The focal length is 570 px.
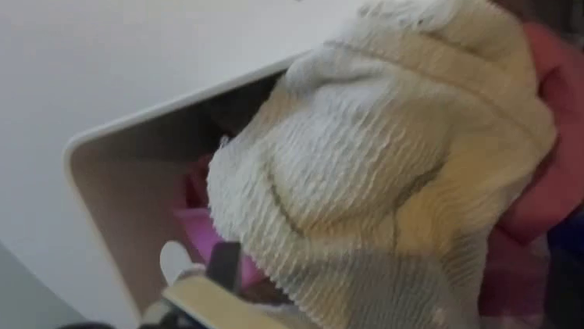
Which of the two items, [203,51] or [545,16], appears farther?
[203,51]

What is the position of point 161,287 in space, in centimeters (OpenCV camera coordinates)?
(-8.8, 8.3, 38.3)

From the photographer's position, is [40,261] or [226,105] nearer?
[226,105]

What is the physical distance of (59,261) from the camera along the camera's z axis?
597 millimetres

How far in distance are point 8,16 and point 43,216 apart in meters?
0.197

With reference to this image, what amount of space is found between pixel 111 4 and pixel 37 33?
0.287 ft

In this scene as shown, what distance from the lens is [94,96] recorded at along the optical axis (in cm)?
50.5

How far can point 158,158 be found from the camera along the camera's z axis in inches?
16.31

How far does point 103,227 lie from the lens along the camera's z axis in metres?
0.353

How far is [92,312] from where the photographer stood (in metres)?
0.605

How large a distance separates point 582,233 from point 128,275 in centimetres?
29.9

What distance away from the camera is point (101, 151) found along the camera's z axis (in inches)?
14.21

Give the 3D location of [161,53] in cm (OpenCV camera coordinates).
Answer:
(-10.6, -9.0, 46.6)

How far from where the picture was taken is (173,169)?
0.426 metres

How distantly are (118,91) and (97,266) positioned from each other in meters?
0.195

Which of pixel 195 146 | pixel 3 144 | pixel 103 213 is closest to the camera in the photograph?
pixel 103 213

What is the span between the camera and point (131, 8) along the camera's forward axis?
1.518 feet
